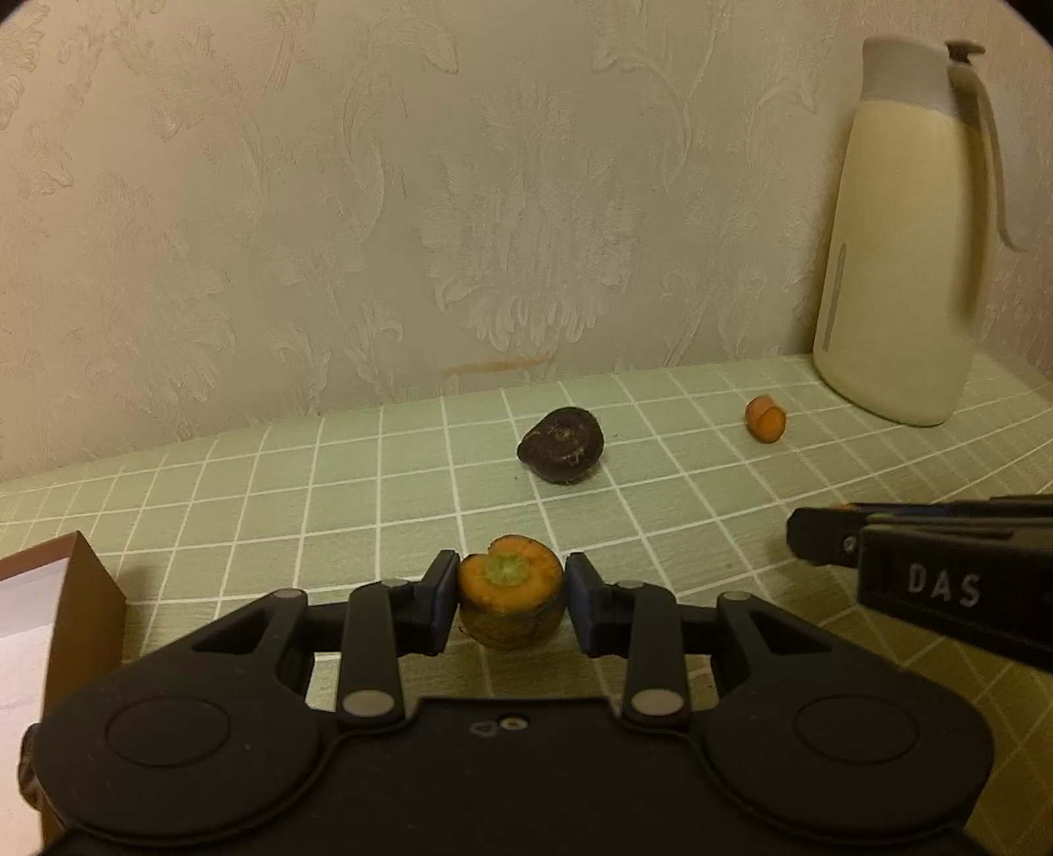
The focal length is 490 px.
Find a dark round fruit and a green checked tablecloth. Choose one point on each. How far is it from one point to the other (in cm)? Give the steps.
Dark round fruit: pixel (561, 445), depth ~ 22.9 cm
Green checked tablecloth: pixel (369, 488), depth ~ 23.9 cm
Gap across the image ~ 9.7 cm
Depth gap = 23.9 - 22.9 = 1.0 cm
Total distance = sqrt(gap across the image**2 + depth gap**2) = sqrt(9.7**2 + 1.0**2) = 9.8 cm
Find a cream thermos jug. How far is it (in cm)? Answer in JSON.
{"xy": [902, 264], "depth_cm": 21.8}
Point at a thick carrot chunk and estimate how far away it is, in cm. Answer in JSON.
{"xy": [511, 583], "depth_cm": 13.5}
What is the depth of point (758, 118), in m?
0.259
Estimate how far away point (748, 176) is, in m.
0.284
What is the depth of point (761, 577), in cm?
18.0
